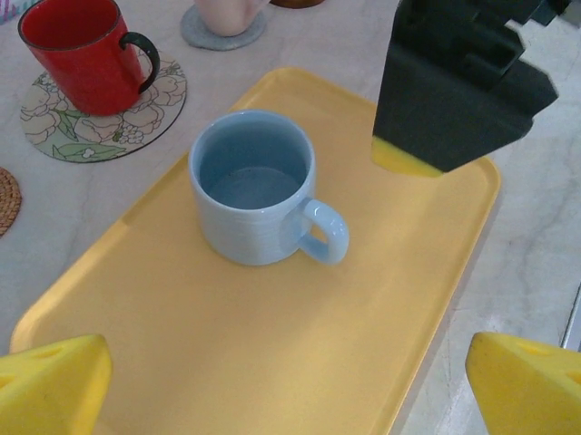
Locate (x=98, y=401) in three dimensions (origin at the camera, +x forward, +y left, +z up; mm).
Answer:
(89, 47, -46)

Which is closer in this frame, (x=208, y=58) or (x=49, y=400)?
(x=49, y=400)

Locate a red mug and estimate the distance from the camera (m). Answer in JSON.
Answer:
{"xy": [77, 54], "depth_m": 0.309}

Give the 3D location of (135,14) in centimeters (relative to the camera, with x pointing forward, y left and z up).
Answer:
(47.0, 19.9, 27.3)

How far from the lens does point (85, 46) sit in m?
0.307

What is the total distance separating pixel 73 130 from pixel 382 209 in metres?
0.328

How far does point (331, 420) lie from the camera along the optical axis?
0.249m

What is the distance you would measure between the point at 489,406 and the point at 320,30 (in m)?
0.471

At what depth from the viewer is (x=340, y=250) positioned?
25.7cm

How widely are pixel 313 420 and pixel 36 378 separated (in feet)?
0.733

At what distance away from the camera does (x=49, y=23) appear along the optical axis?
0.343 meters

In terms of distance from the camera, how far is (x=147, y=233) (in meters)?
0.315

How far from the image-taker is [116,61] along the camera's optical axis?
0.335 metres

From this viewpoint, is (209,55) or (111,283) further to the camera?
(209,55)

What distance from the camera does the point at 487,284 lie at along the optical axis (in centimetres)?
30.0

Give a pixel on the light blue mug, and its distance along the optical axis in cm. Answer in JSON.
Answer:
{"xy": [259, 194], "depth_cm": 32.8}

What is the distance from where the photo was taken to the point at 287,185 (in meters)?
0.331

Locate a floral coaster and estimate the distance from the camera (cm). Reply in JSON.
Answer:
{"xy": [137, 122], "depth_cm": 37.8}

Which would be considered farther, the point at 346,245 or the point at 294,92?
the point at 294,92

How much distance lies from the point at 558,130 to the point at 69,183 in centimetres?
51.0
